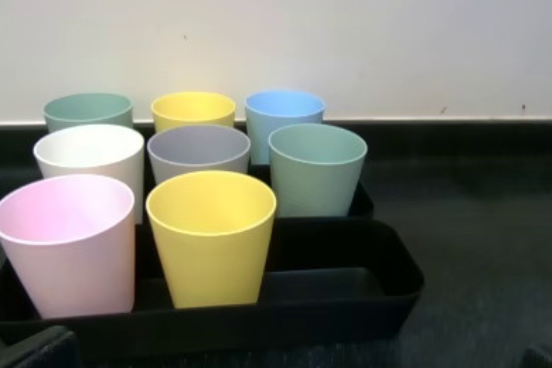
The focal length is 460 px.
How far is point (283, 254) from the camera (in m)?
0.341
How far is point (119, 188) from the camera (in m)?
0.281
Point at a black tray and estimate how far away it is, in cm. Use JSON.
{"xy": [344, 280], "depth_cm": 34.4}
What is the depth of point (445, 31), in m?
0.464
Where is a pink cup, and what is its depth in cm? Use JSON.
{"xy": [64, 220], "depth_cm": 28.6}
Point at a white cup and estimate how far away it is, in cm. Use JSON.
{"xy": [87, 149], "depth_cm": 35.1}
